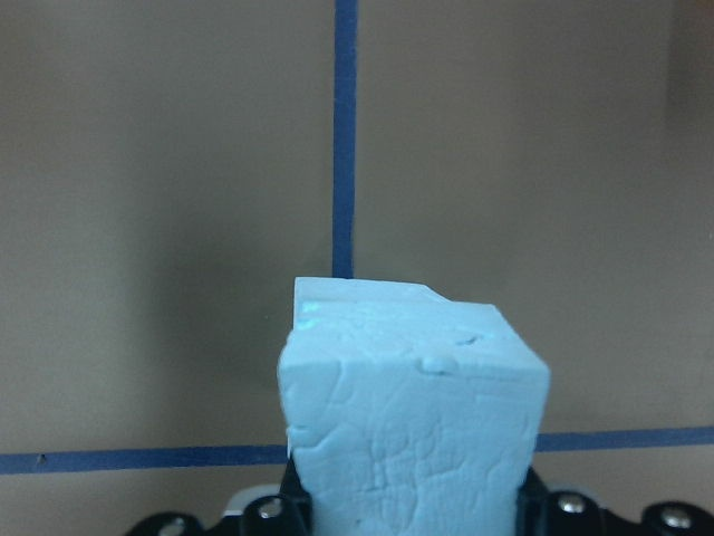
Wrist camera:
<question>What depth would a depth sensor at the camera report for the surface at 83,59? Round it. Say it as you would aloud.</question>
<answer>nine inches</answer>
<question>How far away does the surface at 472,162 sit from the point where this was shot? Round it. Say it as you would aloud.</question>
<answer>nine inches</answer>
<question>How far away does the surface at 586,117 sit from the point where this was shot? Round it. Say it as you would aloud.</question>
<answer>nine inches</answer>
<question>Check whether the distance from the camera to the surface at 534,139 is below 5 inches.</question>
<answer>no</answer>
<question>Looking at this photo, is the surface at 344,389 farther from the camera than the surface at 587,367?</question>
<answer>no</answer>
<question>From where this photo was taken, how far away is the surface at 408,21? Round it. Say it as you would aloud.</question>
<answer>nine inches</answer>
